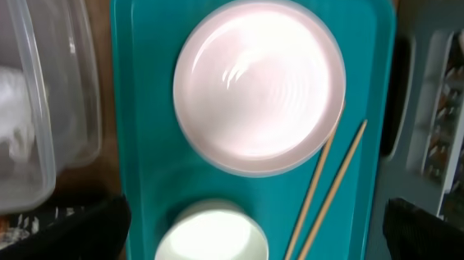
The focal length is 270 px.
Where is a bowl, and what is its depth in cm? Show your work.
Pixel: (259, 84)
Opposite edges: (173, 86), (345, 86)
Size in the image = 345 - 173 = 172 px
Physical size: about 18.7 cm
Distance = focal length * physical size / size in the image = 270 * 18.7 / 172 = 29.4 cm
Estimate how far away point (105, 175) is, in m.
0.29
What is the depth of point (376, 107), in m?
0.33
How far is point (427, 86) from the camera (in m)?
0.28
